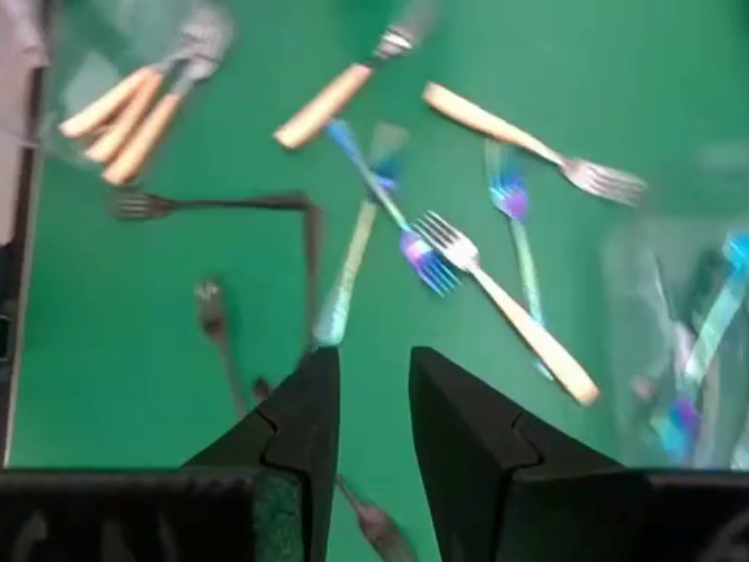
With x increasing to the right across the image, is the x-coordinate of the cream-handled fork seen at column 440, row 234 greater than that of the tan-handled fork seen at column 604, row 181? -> no
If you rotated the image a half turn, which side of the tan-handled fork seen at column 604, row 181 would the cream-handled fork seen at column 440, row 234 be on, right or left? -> right
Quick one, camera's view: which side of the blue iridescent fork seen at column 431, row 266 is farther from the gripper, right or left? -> right
